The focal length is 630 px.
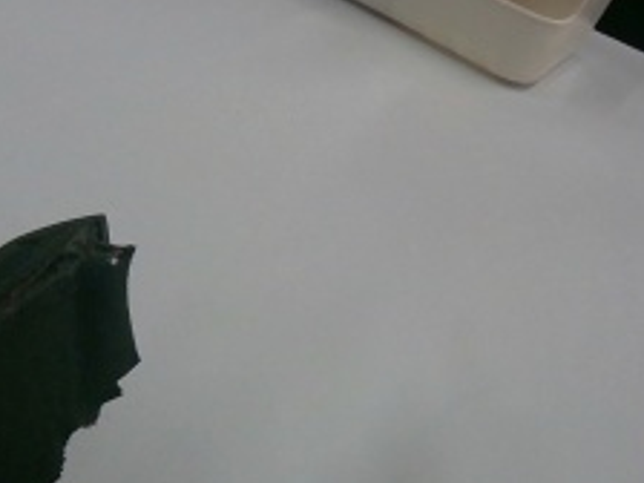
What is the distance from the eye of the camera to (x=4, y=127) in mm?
265

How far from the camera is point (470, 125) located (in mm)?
354

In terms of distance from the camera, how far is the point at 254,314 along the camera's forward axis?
22.2 cm

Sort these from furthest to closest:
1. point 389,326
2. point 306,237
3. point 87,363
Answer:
point 306,237 → point 389,326 → point 87,363

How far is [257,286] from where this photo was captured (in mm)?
231

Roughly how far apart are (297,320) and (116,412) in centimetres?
6.7

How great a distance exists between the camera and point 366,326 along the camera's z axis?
0.751 feet

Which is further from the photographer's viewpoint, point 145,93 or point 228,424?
point 145,93

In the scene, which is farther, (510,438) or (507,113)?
(507,113)

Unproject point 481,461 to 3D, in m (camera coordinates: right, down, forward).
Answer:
(0.051, 0.070, 0.198)

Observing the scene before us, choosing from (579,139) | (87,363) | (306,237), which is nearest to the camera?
(87,363)

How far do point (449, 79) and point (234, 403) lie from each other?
0.271 m

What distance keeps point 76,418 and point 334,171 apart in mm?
223

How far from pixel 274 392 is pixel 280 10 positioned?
289 millimetres

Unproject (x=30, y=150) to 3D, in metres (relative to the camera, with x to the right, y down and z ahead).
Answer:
(-0.117, -0.037, 0.257)

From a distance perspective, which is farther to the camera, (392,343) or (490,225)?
(490,225)

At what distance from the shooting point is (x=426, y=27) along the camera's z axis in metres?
0.413

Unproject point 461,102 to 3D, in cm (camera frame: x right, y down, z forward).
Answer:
(8.5, -8.5, 37.1)

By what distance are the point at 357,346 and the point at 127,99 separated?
166 millimetres

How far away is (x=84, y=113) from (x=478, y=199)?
187 mm

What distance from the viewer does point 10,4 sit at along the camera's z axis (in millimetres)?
337

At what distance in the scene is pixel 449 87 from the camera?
1.254 ft

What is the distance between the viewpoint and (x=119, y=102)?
29.6cm
